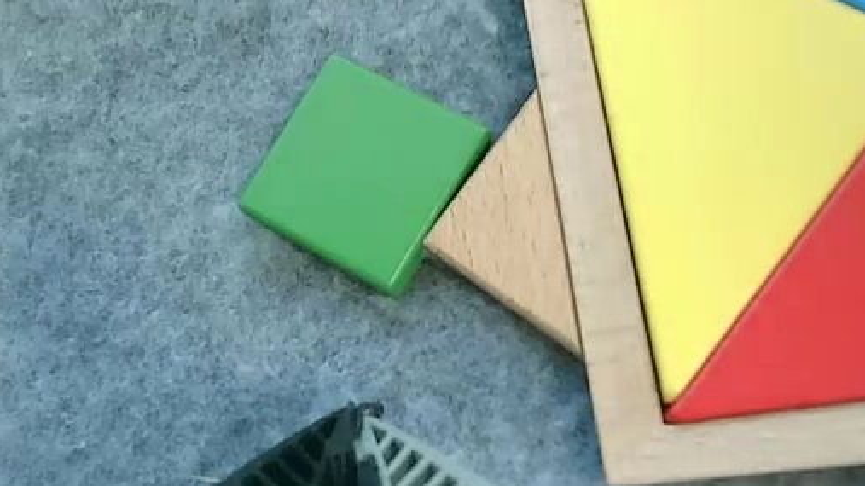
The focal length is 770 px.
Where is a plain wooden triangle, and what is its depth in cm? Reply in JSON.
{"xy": [512, 232], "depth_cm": 13.7}
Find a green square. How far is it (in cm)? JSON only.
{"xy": [364, 167], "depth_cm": 14.5}
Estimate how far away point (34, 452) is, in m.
0.165
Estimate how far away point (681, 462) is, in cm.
12.3
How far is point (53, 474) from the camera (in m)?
0.163
